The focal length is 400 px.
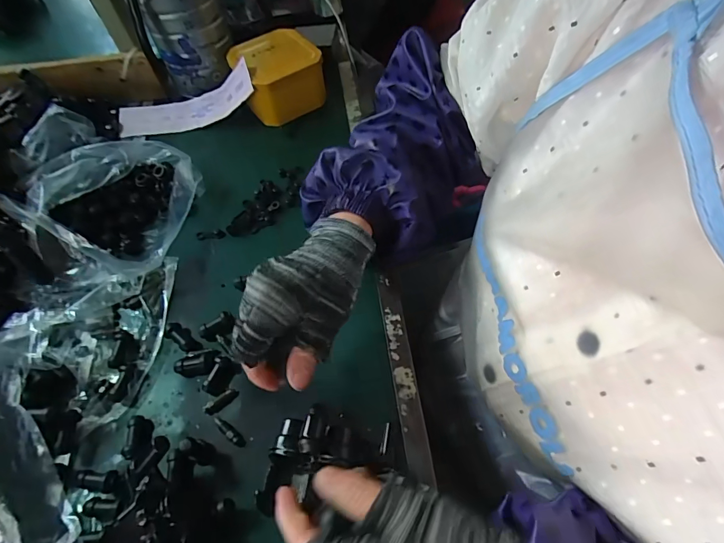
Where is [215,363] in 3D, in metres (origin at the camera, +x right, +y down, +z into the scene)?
(-0.128, 0.080, 0.355)

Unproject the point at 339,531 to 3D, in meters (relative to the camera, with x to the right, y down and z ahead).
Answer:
(-0.011, 0.130, 0.202)

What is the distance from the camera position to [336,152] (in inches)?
11.96

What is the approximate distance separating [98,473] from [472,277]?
328 millimetres

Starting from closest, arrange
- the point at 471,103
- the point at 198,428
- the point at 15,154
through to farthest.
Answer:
the point at 471,103
the point at 198,428
the point at 15,154

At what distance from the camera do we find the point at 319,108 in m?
0.548

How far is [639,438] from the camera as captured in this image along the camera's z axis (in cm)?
18.6

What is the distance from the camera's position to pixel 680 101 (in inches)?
6.05

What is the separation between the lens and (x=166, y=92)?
0.575 meters

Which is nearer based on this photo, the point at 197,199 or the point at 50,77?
the point at 197,199

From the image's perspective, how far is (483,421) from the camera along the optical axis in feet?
1.171

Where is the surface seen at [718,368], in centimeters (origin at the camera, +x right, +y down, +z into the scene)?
(14.6, 4.0, 16.6)

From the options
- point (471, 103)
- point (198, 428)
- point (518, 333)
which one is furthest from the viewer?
point (198, 428)

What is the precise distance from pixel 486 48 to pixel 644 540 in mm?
290

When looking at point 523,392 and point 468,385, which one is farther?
point 468,385

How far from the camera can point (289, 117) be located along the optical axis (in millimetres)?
534

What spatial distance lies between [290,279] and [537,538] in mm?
185

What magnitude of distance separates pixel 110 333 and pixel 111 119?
1.037 feet

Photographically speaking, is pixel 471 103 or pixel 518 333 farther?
pixel 471 103

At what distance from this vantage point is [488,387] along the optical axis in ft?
0.913

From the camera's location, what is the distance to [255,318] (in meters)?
0.246

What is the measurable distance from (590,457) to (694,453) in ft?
0.168

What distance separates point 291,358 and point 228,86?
1.355 feet
